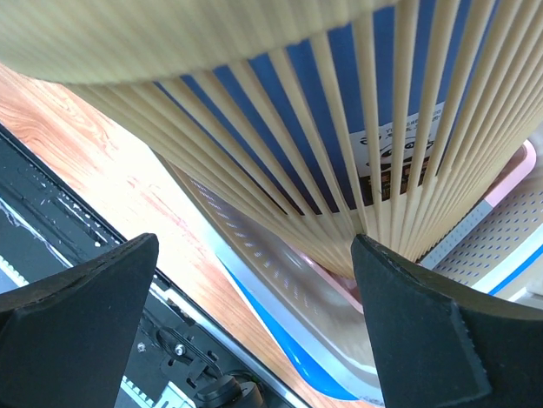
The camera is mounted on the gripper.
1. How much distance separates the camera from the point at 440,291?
approx. 8.6 cm
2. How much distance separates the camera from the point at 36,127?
approx. 48.8 cm
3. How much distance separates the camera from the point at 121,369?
approx. 11.6 cm
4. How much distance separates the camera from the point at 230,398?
approx. 28.7 cm
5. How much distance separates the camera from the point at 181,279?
approx. 43.4 cm
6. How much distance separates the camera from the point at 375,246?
approx. 12.9 cm
